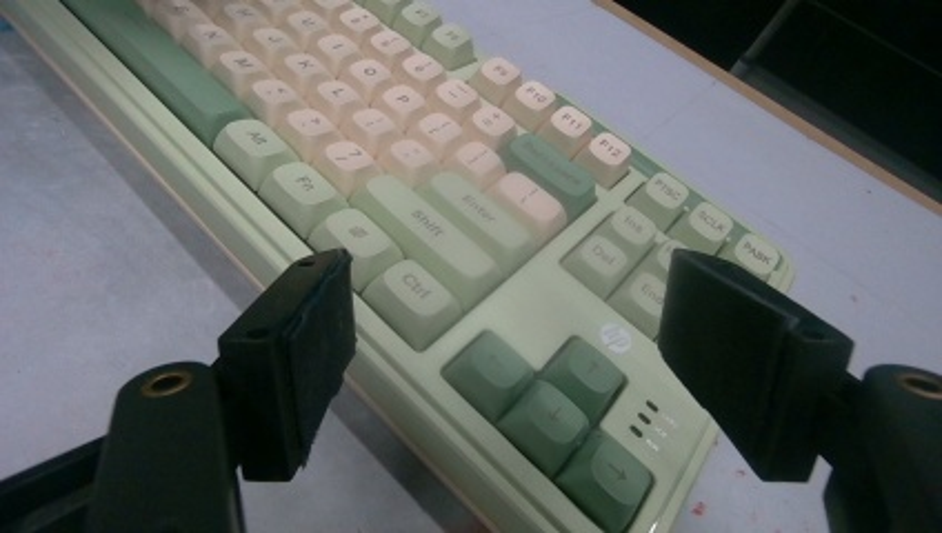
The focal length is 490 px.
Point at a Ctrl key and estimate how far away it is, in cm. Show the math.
Pixel: (407, 296)
Edges: (384, 274), (442, 332)
Size in the image = sqrt((442 - 384)^2 + (332 - 274)^2) = 82 px
Actual size ≈ 2.2 cm
Depth = focal length * actual size / size in the image = 490 * 2.2 / 82 = 13.1 cm
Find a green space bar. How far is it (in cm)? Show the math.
Pixel: (165, 67)
Edges: (137, 77), (172, 43)
Size in the image = sqrt((172 - 137)^2 + (77 - 43)^2) = 49 px
Actual size ≈ 1.7 cm
Depth = focal length * actual size / size in the image = 490 * 1.7 / 49 = 17.0 cm
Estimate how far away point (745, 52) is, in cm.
141.1
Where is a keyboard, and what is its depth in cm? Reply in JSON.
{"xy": [325, 118], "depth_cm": 16.3}
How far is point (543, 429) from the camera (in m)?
0.116
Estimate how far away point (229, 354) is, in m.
0.065
